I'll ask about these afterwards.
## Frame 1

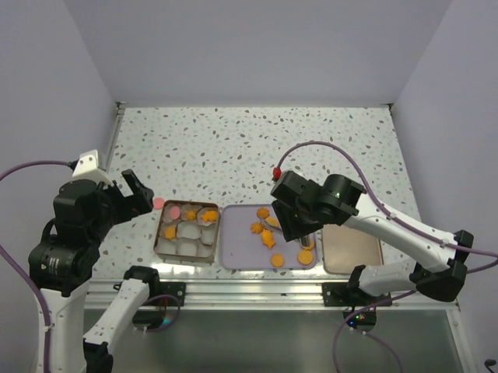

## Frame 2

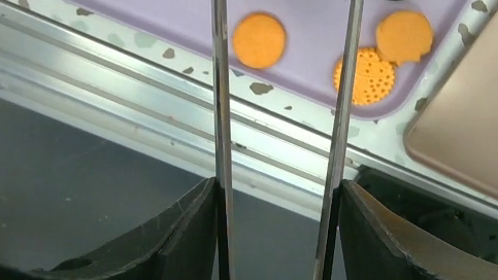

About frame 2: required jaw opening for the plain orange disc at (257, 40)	0.042 m.
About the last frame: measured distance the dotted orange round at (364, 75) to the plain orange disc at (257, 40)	0.088 m.
